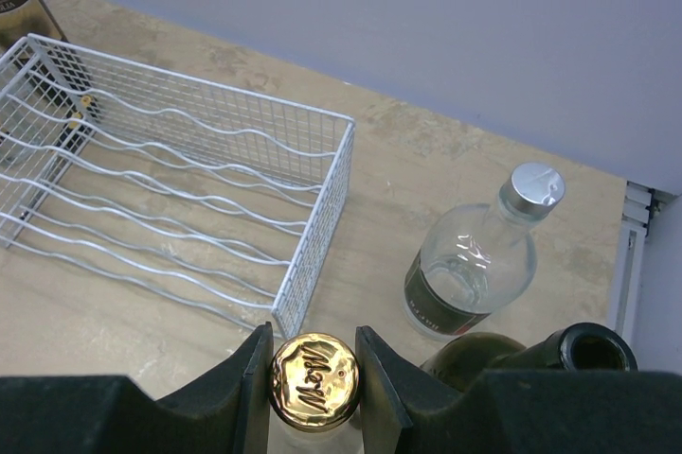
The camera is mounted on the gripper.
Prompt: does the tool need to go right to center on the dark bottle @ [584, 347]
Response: yep

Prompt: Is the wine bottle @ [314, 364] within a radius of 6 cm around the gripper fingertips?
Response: yep

